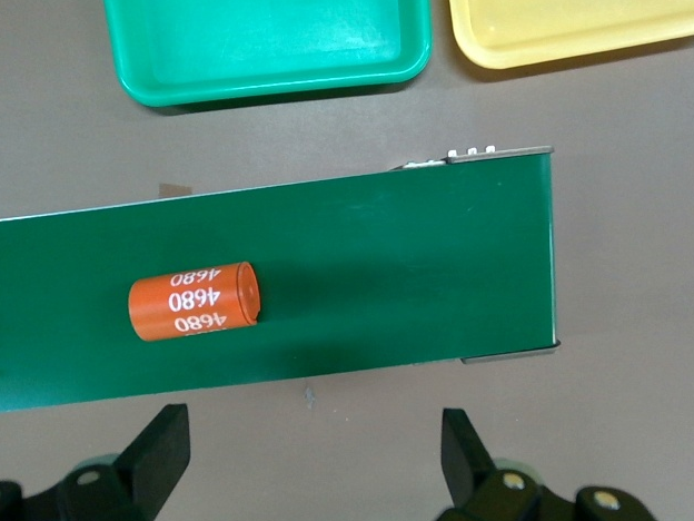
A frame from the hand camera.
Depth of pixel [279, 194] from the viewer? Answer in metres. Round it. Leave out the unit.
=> 0.31
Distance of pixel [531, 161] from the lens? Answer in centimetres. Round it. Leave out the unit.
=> 31
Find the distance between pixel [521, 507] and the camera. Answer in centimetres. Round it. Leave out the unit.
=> 9
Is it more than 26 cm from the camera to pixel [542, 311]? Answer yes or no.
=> Yes.
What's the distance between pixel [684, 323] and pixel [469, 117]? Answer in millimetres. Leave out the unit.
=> 284
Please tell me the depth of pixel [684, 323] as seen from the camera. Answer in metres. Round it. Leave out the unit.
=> 0.40
